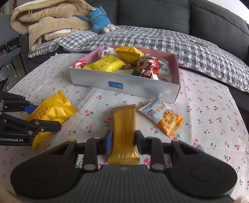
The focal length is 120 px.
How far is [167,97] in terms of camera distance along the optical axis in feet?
0.711

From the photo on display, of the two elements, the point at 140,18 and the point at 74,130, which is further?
the point at 140,18

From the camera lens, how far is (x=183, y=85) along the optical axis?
0.273m

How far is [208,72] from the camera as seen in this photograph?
1.005 ft

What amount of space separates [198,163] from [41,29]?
0.893m

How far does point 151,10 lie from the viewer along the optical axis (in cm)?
62.6

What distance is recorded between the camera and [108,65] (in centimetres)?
25.4

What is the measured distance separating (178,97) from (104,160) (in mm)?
202

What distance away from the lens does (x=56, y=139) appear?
166 millimetres

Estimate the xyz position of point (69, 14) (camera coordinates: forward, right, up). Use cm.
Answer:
(62.5, -42.6, 72.4)

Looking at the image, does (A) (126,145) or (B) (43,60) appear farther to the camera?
(B) (43,60)

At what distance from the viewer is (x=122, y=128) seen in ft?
0.439

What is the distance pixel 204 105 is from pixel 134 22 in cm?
80.8

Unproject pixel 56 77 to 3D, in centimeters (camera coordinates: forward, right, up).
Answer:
(32.5, -21.8, 9.5)

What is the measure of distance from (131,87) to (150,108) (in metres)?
0.059

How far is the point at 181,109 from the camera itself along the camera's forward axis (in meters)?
0.213

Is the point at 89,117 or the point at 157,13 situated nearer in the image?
the point at 89,117

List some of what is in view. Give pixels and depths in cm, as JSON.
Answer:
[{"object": "gold bar packet", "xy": [124, 129], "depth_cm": 13.3}, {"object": "beige blanket", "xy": [51, 23], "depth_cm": 51.7}]
